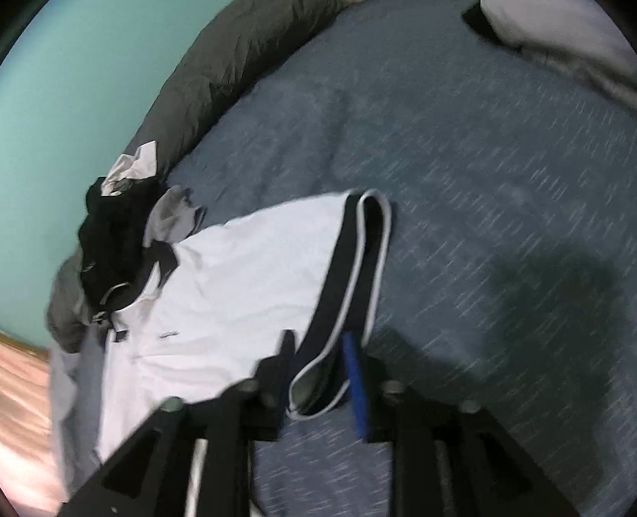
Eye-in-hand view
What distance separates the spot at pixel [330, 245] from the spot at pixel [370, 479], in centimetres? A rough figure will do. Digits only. 14
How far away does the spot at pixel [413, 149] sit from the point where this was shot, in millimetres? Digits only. 163
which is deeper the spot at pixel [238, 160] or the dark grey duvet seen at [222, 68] dark grey duvet seen at [222, 68]
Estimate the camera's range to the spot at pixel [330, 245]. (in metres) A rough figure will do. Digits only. 0.16
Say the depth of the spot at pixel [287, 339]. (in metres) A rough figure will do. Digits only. 0.11
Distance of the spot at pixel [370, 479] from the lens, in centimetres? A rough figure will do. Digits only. 9
